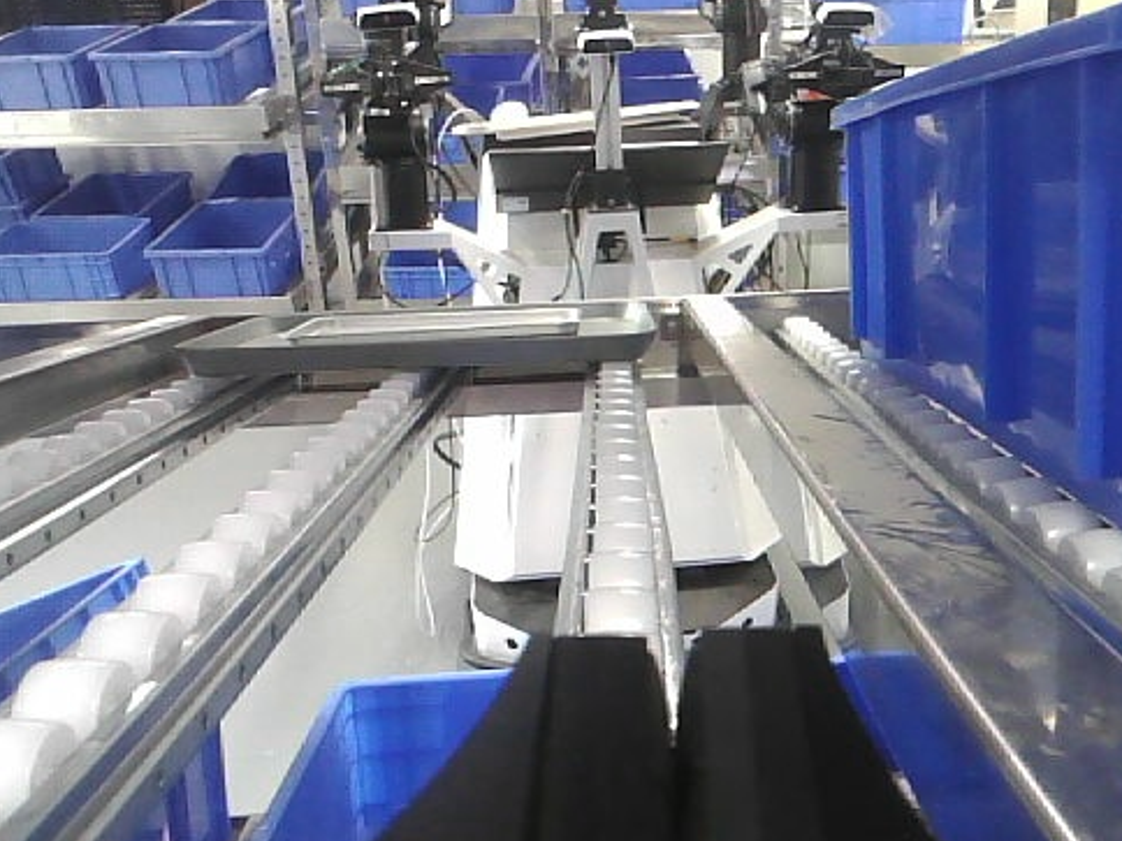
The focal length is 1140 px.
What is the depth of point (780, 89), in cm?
164.4
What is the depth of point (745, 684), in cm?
10.2
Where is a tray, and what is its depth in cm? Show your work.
Location: (617, 330)
Edge pixels: (182, 350), (654, 330)
Apparent span = √((654 − 182)² + (350 − 330)²) = 472 px
Real span ≈ 33.1 cm
Distance = focal length × real span ÷ apparent span = 1140 × 33.1 ÷ 472 = 79.9 cm
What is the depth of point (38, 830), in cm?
26.8
